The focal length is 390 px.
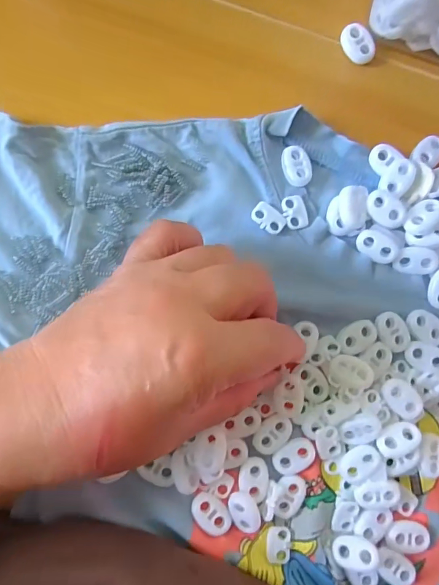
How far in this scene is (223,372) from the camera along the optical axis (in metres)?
0.141

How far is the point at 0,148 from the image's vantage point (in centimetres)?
20.5

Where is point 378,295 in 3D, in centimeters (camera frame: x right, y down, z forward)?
(8.7, 0.2, 21.4)

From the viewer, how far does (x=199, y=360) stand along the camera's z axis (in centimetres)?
13.5

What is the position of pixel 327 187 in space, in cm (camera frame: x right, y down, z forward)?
(6.0, -5.8, 21.7)

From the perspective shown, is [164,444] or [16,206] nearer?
[164,444]

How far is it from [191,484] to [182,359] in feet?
0.305

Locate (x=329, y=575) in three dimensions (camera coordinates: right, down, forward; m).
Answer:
(0.055, 0.141, 0.195)

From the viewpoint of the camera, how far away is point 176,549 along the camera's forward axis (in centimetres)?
18.8

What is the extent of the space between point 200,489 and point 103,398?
0.327ft

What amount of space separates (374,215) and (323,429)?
115 millimetres

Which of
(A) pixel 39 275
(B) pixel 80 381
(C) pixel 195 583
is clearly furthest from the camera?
(A) pixel 39 275

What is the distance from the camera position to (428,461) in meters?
0.201

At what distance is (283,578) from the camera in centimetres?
19.8

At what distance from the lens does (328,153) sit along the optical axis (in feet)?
0.715

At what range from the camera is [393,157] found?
212 mm

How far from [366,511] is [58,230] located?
21.6 centimetres

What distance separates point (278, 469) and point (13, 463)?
126 mm

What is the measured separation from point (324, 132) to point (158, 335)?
0.510 ft

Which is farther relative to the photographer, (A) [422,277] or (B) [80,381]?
(A) [422,277]

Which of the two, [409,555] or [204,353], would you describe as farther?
[409,555]

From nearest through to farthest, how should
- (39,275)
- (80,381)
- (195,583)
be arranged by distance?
(80,381) → (195,583) → (39,275)

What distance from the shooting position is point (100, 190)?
207 mm
